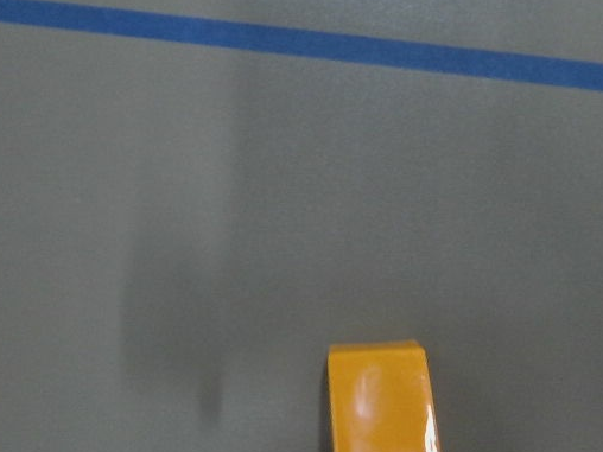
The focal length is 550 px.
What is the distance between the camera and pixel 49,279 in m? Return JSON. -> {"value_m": 0.203}
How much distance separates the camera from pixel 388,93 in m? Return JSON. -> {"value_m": 0.198}
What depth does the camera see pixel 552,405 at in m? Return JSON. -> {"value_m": 0.189}
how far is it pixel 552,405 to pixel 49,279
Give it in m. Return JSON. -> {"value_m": 0.186}
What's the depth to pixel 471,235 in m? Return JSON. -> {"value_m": 0.194}
